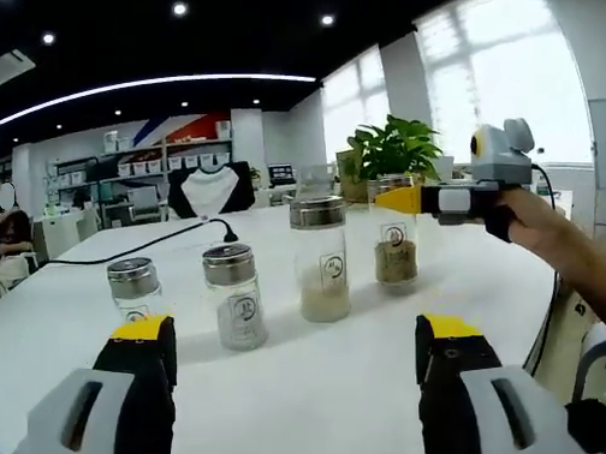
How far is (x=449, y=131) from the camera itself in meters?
2.156

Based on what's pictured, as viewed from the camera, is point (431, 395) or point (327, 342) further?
point (327, 342)

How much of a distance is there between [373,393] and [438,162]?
1456mm

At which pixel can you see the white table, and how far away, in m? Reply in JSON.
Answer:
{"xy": [266, 402], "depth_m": 0.143}

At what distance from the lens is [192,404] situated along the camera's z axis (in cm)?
13.5

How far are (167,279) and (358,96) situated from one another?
3.724 meters

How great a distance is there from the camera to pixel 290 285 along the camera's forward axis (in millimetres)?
348

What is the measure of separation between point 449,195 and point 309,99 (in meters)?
5.059

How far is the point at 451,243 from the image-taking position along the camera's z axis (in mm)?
445

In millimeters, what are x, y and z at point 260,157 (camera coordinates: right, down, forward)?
(-927, -1494, 5296)

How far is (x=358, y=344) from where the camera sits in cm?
20.5

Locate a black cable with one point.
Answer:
(147, 244)

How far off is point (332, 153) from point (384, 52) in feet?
6.580

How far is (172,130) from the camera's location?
4.642m

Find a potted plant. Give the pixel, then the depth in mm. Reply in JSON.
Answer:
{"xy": [391, 147], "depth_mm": 864}

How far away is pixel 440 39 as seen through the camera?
1.829 m

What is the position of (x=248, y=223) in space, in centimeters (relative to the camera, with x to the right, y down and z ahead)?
(-18.9, -0.9, 86.4)

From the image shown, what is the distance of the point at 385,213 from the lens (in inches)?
10.32

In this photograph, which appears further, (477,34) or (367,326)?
(477,34)

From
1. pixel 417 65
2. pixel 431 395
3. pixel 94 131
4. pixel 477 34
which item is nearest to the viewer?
pixel 431 395
